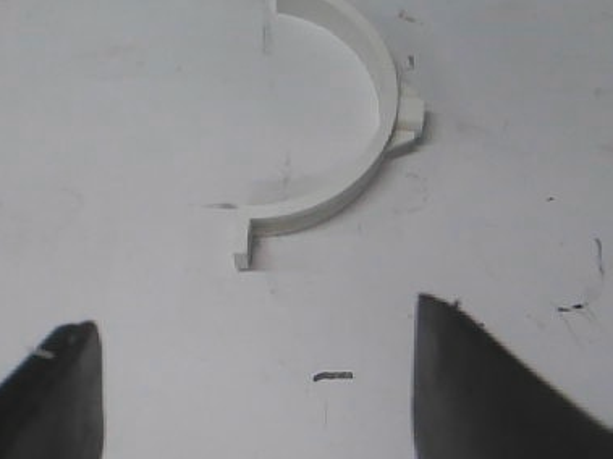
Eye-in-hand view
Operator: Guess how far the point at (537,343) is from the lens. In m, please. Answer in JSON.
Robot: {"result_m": 0.324}
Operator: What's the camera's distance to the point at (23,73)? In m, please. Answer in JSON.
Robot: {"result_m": 0.363}
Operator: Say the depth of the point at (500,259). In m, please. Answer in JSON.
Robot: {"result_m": 0.336}
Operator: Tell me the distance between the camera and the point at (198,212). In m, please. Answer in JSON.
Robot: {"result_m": 0.341}
